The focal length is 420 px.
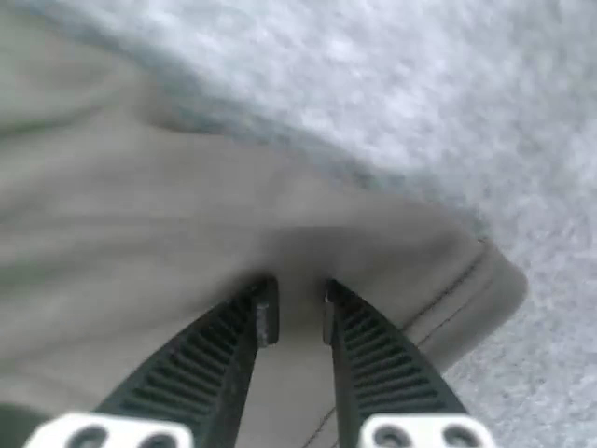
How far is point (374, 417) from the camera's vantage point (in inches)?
3.06

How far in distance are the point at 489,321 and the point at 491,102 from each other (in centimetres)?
6.6

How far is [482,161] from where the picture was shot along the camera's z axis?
122 millimetres

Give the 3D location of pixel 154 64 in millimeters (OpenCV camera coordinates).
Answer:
(-39, -41, 108)

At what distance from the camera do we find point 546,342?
0.14m

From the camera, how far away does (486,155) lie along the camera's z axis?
12.1cm

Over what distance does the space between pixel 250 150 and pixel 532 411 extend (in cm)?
13.4

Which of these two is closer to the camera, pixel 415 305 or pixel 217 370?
pixel 217 370

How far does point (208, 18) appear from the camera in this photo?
0.347 ft

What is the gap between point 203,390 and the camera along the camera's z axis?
86 mm

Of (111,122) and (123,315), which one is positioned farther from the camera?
(123,315)

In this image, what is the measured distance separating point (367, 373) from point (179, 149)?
0.07 meters

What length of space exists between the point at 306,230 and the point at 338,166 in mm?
20

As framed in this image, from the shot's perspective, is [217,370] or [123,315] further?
[123,315]

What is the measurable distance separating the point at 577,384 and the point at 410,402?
4.02 inches

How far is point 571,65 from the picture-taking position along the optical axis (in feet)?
0.38

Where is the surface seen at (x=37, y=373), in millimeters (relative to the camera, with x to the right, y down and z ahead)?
(-83, 46, 130)

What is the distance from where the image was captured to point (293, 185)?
0.12 metres

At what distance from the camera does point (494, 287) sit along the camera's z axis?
5.05 inches

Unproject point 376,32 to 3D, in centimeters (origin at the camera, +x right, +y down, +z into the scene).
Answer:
(1.8, -5.0, 11.0)

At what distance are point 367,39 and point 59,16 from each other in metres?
0.08
